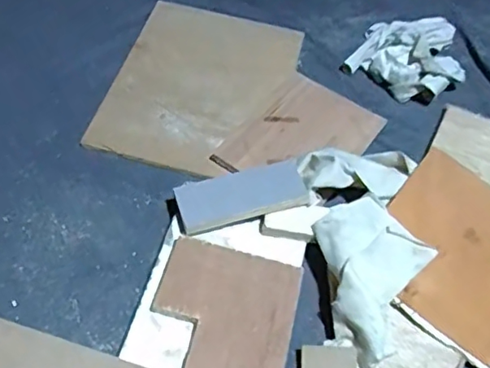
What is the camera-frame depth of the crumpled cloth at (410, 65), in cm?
82.1
